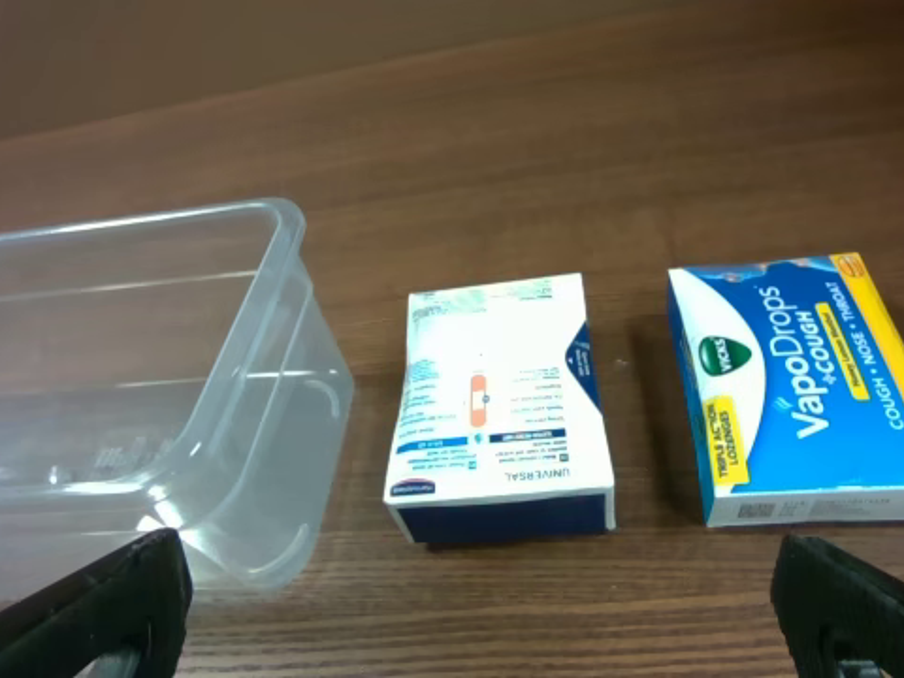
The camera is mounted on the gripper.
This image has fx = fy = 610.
Straight-line distance, gripper fingertips to the white-and-navy box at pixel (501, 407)? No need to be exact. Answer in a sentence.

The white-and-navy box lies roughly 13 centimeters from the fingertips.

